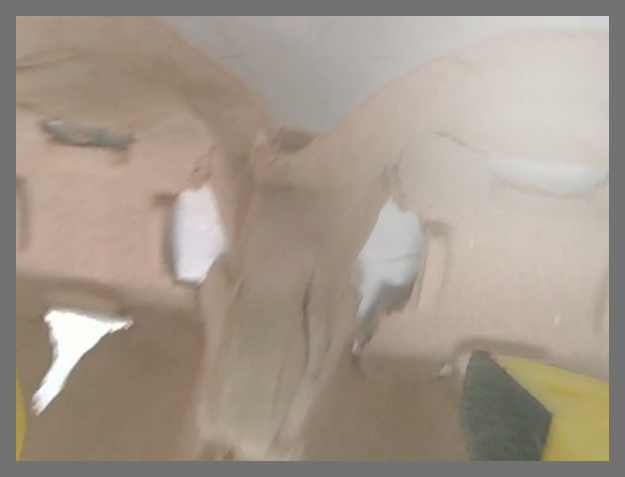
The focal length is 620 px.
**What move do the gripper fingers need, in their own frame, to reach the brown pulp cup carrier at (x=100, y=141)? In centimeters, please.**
left 3.3 cm, up 1.3 cm, forward 6.3 cm

